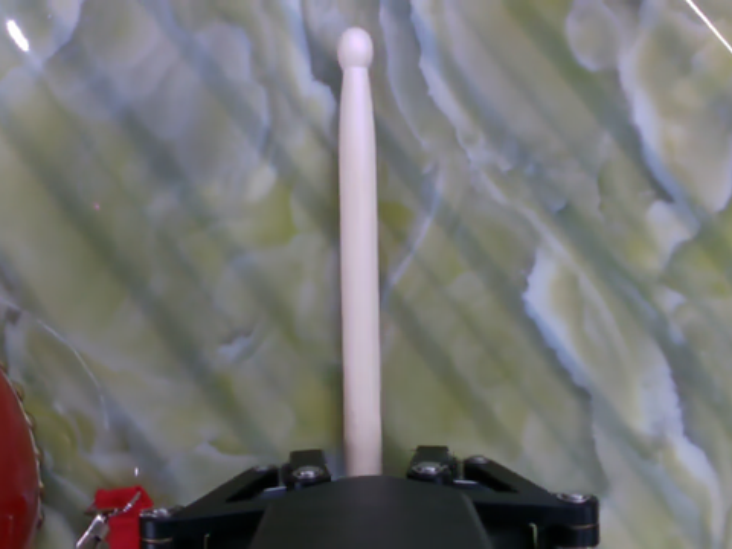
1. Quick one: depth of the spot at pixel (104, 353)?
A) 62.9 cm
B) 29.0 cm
B
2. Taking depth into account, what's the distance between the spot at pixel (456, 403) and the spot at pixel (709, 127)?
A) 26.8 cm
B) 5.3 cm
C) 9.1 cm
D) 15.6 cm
D
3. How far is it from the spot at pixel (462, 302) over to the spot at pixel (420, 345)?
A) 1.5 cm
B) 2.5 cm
B
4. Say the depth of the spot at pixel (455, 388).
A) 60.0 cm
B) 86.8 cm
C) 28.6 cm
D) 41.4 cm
C
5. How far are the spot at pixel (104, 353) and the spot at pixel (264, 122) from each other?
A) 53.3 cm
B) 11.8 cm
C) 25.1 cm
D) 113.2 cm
B
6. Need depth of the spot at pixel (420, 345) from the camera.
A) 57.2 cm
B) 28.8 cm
B
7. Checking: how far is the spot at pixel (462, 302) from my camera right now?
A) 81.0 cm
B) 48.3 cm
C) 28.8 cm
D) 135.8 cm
C
